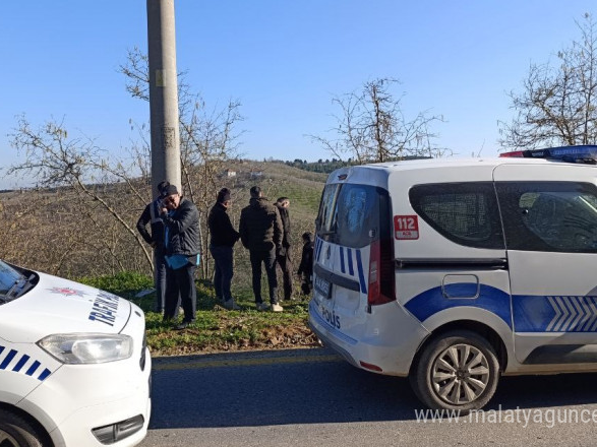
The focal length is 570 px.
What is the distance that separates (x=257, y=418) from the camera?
4222 mm

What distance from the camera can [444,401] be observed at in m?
4.38

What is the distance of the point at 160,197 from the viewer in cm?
733

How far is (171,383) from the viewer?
16.1 ft

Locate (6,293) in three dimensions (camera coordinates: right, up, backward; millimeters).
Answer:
(-1821, -436, -3396)

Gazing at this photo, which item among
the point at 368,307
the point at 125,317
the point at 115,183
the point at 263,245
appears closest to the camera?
the point at 125,317

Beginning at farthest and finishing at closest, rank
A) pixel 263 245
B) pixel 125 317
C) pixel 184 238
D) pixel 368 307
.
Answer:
pixel 263 245 > pixel 184 238 > pixel 368 307 > pixel 125 317

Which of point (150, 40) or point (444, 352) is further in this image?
point (150, 40)

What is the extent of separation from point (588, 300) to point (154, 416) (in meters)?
3.39

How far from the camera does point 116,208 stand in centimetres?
1273

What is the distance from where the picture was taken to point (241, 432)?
3.98 m

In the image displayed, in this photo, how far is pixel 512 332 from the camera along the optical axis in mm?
4403

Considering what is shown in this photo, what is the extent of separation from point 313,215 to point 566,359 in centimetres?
957

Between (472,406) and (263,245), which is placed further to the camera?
(263,245)

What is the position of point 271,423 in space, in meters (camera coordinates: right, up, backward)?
(-0.20, -1.45, -4.14)

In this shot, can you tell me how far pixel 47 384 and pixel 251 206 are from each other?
5.75 metres

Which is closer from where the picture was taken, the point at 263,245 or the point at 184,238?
the point at 184,238

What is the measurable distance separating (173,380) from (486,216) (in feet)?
9.69

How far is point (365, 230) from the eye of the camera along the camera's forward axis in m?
4.41

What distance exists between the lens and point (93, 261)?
1438cm

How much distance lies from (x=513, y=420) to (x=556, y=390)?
864mm

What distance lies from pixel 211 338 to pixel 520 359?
311 cm

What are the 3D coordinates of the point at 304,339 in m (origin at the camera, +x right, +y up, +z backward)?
(0.06, -1.28, -6.29)
